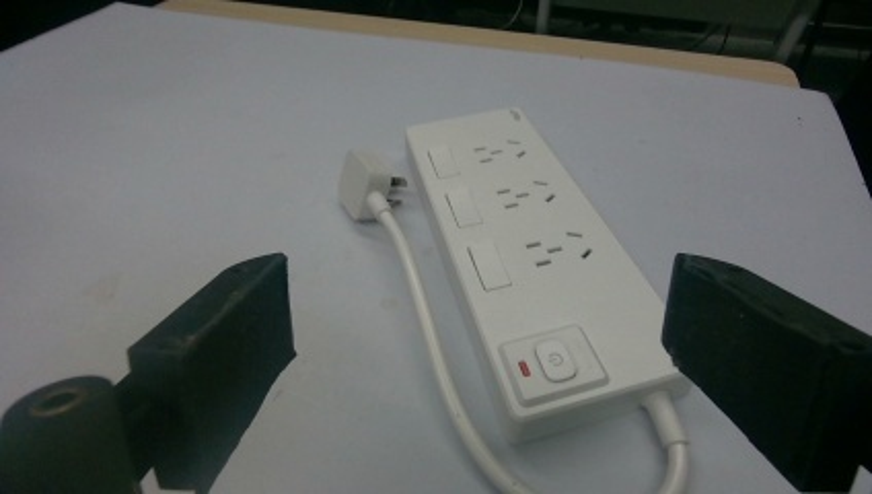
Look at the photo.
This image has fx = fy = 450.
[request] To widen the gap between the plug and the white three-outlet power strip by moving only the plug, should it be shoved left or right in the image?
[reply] left
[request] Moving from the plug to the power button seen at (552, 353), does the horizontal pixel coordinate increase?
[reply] yes
